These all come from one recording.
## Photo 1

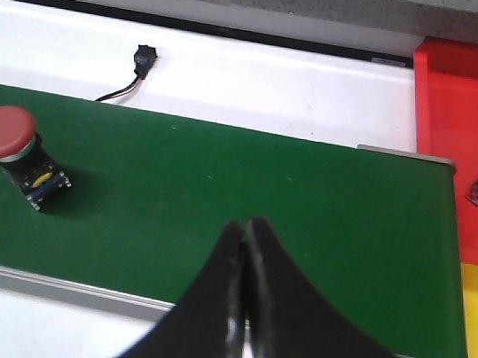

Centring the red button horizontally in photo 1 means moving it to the right.
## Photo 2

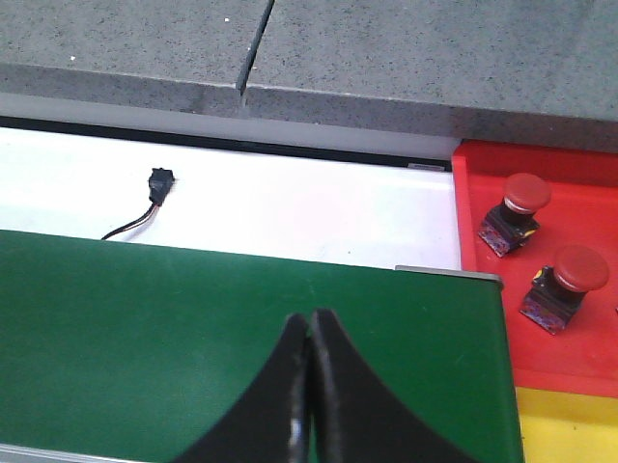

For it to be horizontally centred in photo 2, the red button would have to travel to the left.
